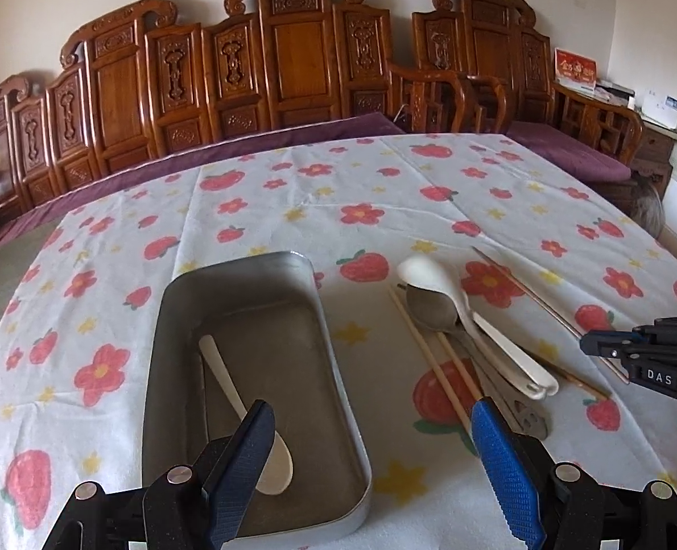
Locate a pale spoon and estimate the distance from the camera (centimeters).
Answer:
(219, 371), 25.1 centimeters

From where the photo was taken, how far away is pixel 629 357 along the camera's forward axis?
0.174 meters

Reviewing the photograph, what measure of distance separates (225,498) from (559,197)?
0.591 meters

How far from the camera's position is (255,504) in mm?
178

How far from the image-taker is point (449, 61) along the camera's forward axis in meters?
1.203

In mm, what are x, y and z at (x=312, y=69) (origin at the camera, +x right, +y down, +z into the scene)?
(-115, -771, 1144)

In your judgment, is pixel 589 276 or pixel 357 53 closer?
pixel 589 276

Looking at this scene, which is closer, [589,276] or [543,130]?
[589,276]

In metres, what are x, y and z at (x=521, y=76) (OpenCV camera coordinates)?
(0.792, -0.936, 1.247)

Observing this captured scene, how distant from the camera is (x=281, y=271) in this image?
292 millimetres

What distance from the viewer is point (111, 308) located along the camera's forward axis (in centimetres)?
33.2

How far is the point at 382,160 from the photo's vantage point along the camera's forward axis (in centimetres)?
58.4

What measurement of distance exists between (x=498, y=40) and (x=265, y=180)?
1348 mm

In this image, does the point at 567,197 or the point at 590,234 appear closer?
the point at 590,234

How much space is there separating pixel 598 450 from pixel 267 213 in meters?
0.444

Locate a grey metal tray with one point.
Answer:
[335, 385]

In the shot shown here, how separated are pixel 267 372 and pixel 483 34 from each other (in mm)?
1584

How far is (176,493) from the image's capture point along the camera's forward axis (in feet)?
0.214

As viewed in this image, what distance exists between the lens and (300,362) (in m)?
0.263
